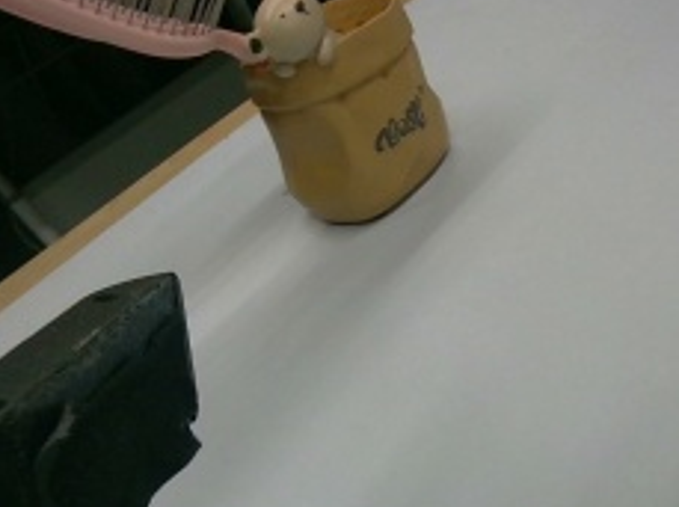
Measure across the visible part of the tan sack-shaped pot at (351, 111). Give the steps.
Actual size ≈ 7.3 cm
Edge pixels: (273, 141), (424, 80)
Size in pixels = √((424 - 273)² + (141 - 80)²) = 163 px
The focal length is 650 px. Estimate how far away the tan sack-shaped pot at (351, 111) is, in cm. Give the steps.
Depth = focal length · actual size / size in pixels = 650 · 7.3 / 163 = 29.1 cm
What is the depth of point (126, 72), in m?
1.616
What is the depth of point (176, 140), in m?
1.688
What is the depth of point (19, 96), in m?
1.463
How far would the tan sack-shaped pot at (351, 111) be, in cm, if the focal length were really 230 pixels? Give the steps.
Depth = focal length · actual size / size in pixels = 230 · 7.3 / 163 = 10.3 cm
